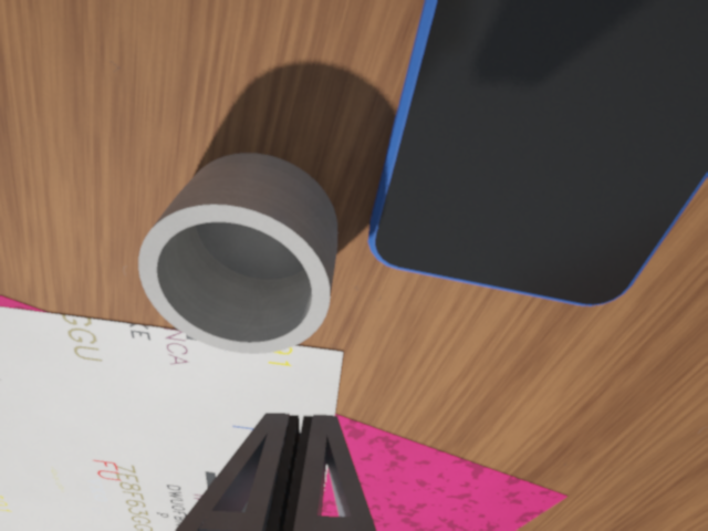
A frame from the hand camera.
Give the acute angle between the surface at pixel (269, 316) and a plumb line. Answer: around 1°
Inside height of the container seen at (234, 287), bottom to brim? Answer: around 1.0 inches
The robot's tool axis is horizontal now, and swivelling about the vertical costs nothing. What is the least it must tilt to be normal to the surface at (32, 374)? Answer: around 90°
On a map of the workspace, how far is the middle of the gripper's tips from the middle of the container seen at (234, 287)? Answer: around 0.9 inches
